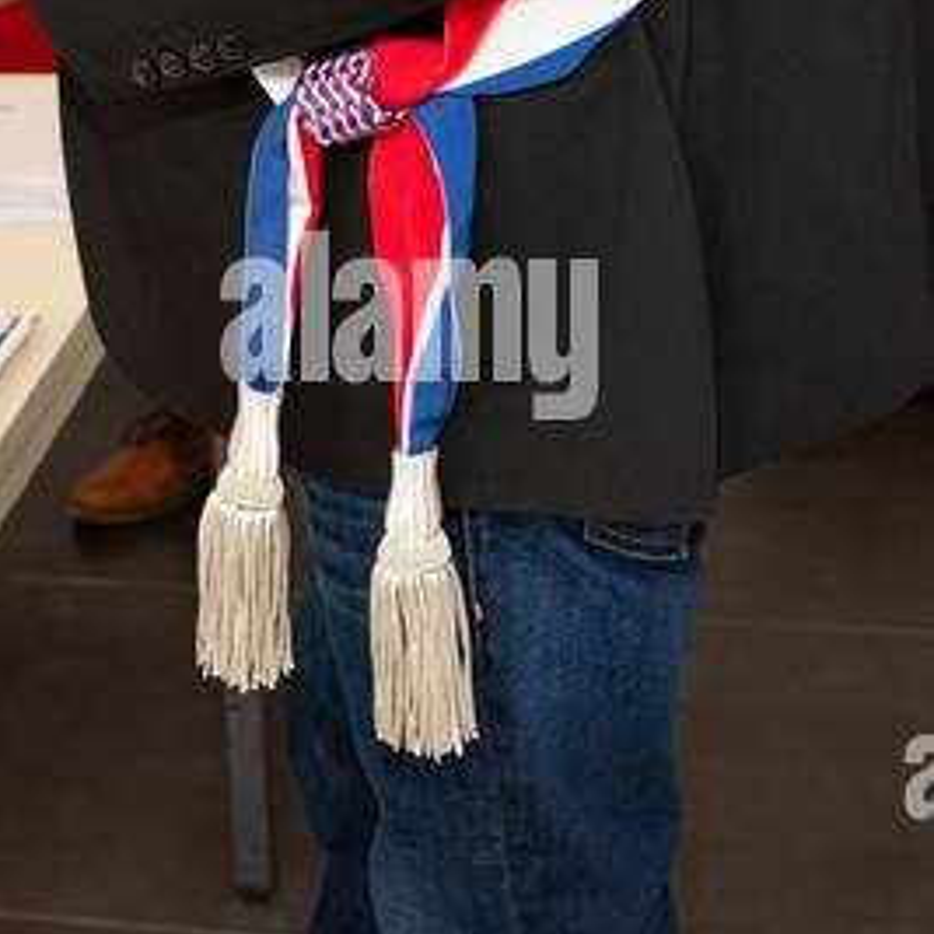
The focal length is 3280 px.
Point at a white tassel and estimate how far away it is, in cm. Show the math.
Location: (421, 624)
Edge pixels: (411, 456), (428, 757)
Apparent span = sqrt((428 - 411)^2 + (757 - 456)^2) = 301 px
Physical span: about 14.0 cm
Depth = focal length * physical span / apparent span = 3280 * 14.0 / 301 = 152.6 cm
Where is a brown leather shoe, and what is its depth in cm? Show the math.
Location: (145, 473)
Edge pixels: (75, 519), (211, 439)
Apparent span = sqrt((211 - 75)^2 + (519 - 439)^2) = 158 px
Physical span: about 15.5 cm
Depth = focal length * physical span / apparent span = 3280 * 15.5 / 158 = 321.8 cm
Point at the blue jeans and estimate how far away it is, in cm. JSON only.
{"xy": [498, 837], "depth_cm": 161.5}
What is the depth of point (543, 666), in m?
1.578
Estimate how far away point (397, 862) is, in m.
1.673
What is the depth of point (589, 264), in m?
1.509
